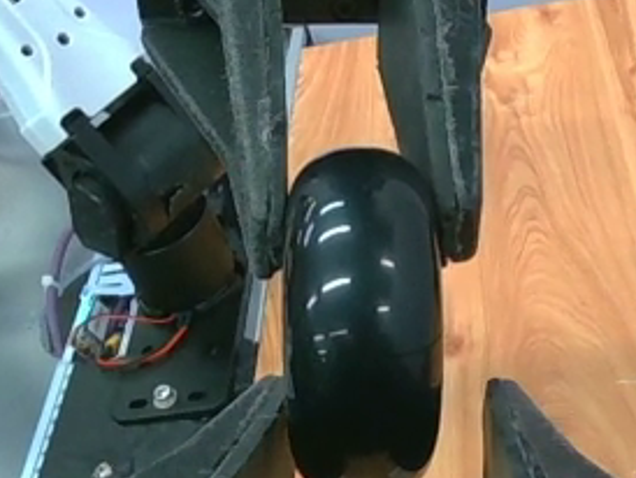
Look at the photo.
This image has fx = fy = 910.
The surface at (463, 205) appears at a camera distance of 0.125 m.
The segment joining the surface at (214, 372) and the surface at (61, 161) has a length of 0.143 m.
The distance between the lens and the surface at (61, 161) is 0.472 m.
The camera is separated from the surface at (80, 35) by 0.466 m.
The surface at (546, 291) lies at roughly 0.505 m from the camera.
Relative to the camera, the surface at (175, 328) sits at a depth of 0.554 m.
Along the camera's viewing axis, the surface at (356, 105) is 0.693 m out.
